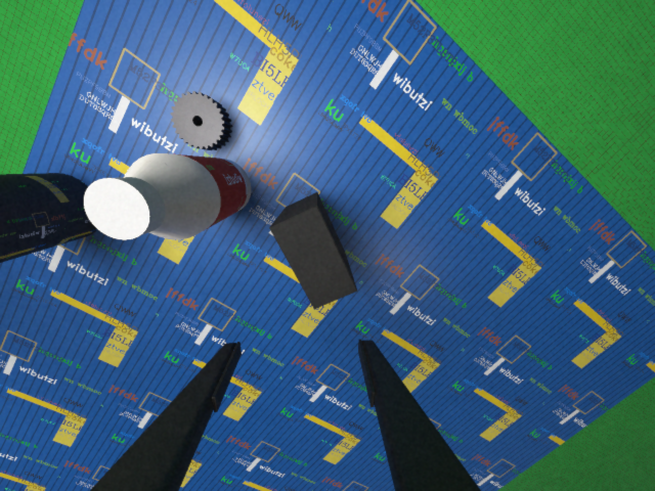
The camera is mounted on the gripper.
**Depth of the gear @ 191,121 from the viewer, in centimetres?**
21.1

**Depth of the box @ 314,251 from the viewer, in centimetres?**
17.6

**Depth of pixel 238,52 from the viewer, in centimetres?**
21.6

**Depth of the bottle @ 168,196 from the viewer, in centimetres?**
13.4

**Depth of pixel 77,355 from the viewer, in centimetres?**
30.8

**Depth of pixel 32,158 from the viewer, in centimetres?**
23.5

